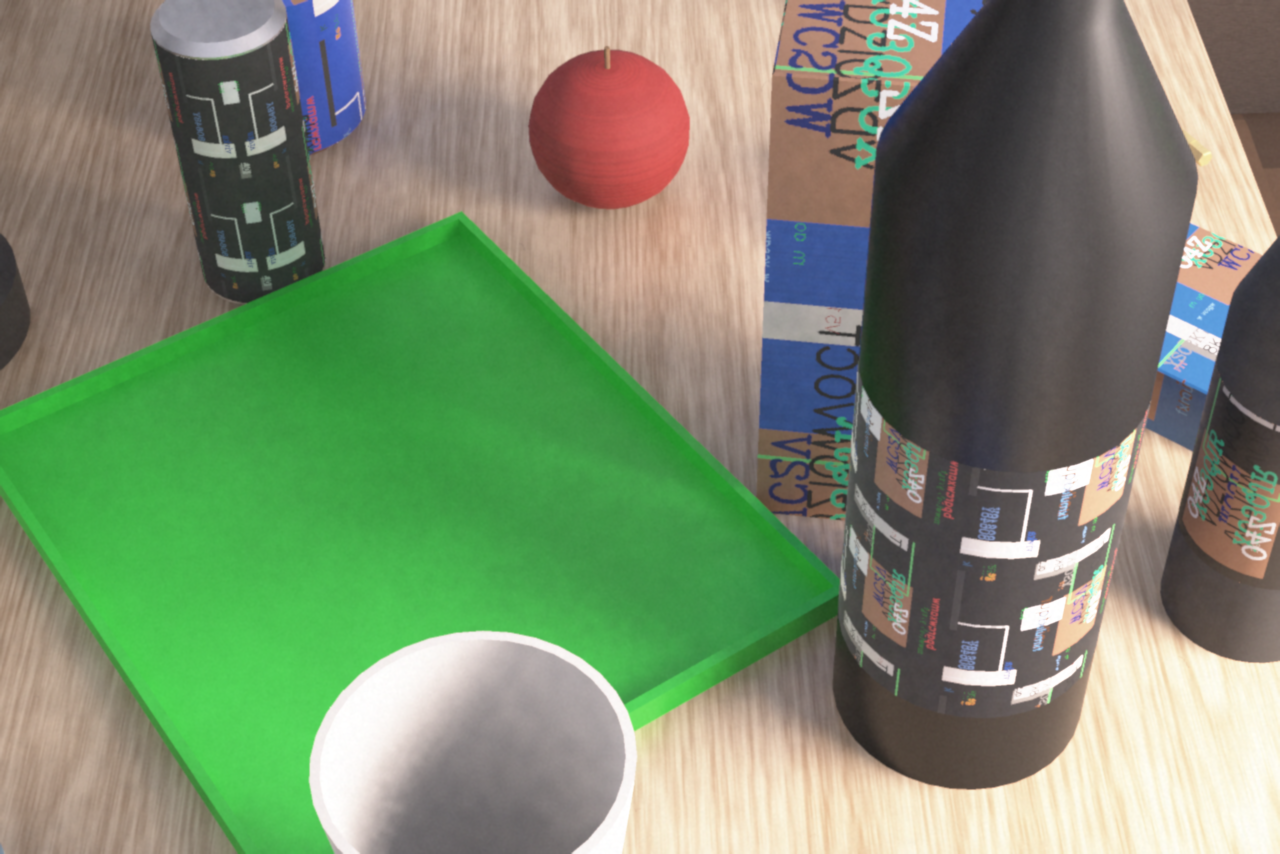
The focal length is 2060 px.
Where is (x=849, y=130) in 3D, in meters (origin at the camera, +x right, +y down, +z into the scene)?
(0.067, -0.095, 0.660)

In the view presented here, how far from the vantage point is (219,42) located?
788mm

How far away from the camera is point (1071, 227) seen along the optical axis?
533 millimetres

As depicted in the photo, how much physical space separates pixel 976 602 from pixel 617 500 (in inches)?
7.82

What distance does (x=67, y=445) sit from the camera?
2.687ft

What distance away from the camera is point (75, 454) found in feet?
2.675

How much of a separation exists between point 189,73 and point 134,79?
223 mm

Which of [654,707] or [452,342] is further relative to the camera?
[452,342]

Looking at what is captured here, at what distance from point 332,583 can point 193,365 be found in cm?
13.9

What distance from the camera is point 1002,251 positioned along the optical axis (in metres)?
0.537

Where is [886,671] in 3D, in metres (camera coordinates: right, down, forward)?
(0.081, 0.080, 0.674)

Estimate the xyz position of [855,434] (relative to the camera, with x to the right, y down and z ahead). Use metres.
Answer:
(0.067, 0.002, 0.637)

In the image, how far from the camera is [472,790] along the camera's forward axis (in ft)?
2.101

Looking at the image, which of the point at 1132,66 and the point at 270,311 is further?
the point at 270,311

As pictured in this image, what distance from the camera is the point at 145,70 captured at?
1008 mm

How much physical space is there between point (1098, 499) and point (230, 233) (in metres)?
0.401

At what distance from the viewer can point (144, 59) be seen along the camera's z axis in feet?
3.330

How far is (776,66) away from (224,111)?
0.845 feet

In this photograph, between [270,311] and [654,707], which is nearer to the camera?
[654,707]

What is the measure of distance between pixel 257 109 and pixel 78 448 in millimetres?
152

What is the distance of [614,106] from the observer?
2.883 ft

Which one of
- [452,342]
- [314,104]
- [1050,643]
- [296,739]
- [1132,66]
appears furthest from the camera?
[314,104]

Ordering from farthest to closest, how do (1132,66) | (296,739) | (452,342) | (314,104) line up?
1. (314,104)
2. (452,342)
3. (296,739)
4. (1132,66)
